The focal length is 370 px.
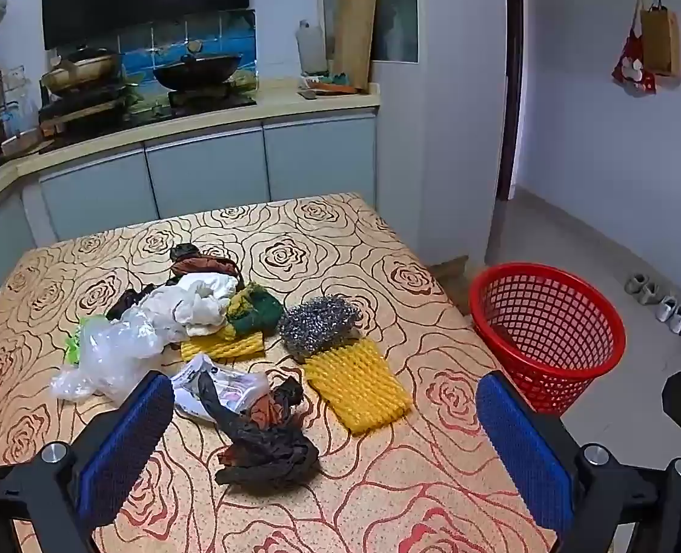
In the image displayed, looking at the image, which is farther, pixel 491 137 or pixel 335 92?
pixel 335 92

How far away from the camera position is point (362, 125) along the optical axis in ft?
3.812

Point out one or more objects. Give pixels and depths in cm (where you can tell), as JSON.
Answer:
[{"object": "dark crumpled wrapper", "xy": [268, 446], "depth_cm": 19.7}, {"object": "steel scourer", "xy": [320, 321], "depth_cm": 32.1}, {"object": "clear plastic bag", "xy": [111, 355]}]

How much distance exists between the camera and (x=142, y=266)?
1.555 ft

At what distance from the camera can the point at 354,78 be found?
3.714 ft

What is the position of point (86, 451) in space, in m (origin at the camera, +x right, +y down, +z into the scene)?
(-0.056, 0.040, 0.063)

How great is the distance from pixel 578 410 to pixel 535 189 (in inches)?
66.02

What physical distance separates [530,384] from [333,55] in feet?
4.506

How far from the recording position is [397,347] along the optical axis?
1.138 feet

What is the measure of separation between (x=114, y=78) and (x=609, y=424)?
2.069 metres

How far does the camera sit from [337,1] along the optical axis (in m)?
1.163

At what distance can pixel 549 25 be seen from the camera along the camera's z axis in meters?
1.604

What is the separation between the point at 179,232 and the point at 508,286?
0.501 metres

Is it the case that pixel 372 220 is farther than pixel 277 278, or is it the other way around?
pixel 372 220

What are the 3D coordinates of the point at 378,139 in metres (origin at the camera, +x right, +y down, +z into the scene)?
(0.131, -0.463, 1.199)

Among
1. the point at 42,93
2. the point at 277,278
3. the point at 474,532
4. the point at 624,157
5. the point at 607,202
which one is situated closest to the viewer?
the point at 474,532

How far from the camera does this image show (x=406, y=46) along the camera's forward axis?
91.2 cm

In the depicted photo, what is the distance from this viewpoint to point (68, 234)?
37.25 inches
